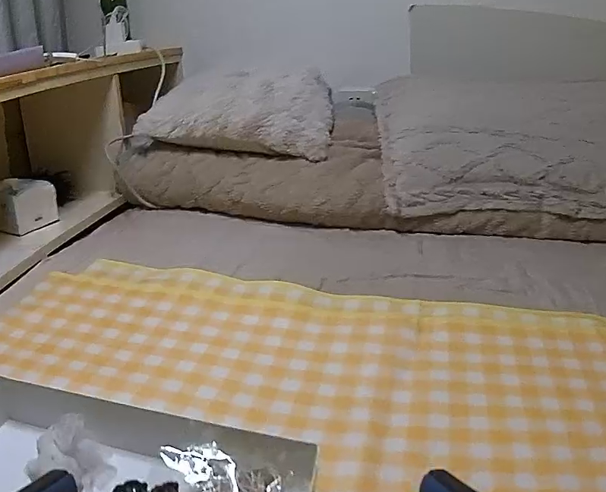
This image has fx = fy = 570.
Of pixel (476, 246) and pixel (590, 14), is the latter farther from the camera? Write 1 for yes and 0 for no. 1
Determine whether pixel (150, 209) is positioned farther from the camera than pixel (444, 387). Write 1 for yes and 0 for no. 1
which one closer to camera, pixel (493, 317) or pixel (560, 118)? pixel (493, 317)
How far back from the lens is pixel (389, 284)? 79.4 cm
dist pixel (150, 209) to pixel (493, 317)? 69.9 cm
